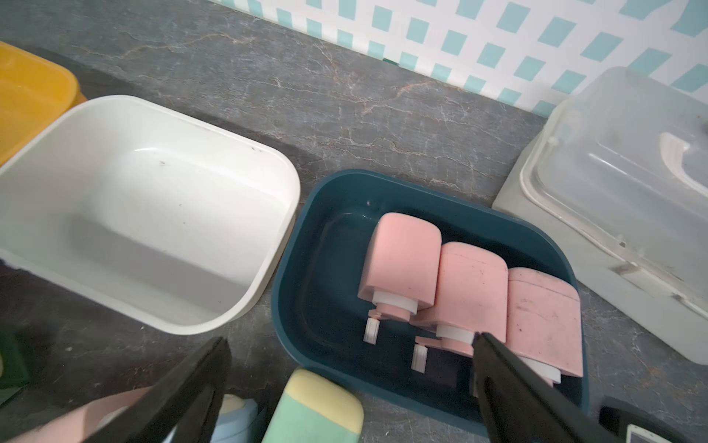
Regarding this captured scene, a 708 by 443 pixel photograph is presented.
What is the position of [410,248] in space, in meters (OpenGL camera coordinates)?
(0.050, -0.025, -0.199)

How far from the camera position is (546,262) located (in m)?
0.233

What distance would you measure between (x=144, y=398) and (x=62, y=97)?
38.4 cm

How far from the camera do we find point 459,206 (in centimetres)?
24.0

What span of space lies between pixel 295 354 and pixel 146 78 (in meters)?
0.413

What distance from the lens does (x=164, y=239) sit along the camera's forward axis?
0.854ft

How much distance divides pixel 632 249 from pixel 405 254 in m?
0.204

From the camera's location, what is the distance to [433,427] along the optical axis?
21.9 centimetres

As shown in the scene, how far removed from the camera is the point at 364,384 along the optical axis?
6.65 inches

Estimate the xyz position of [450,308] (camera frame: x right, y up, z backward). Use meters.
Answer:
(0.075, -0.064, -0.184)

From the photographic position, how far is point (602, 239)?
0.735 feet

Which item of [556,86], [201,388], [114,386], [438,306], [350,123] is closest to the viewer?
[201,388]

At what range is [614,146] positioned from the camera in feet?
0.640

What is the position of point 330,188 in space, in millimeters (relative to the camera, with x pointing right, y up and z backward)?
(-18, 25, -245)

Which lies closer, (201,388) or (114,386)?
(201,388)

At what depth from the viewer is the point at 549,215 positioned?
0.245 metres

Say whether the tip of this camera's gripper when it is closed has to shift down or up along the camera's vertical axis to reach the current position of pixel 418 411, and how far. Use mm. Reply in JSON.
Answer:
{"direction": "down", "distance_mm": 73}

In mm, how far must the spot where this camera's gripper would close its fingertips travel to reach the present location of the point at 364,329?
157

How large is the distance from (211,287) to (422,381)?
0.715ft

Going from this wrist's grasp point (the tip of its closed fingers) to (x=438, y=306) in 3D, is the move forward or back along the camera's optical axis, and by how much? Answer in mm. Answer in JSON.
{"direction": "forward", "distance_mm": 91}

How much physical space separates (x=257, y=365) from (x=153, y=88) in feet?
1.213

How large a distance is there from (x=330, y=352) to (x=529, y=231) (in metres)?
0.213

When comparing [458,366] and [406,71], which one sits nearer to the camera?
[458,366]

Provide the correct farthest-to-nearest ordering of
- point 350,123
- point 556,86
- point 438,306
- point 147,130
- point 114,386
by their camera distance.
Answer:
point 556,86 → point 350,123 → point 147,130 → point 114,386 → point 438,306

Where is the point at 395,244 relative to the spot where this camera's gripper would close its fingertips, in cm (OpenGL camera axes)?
(3.7, 2.8, -10.4)

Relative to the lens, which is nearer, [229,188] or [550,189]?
[550,189]

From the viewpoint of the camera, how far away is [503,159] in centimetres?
34.9
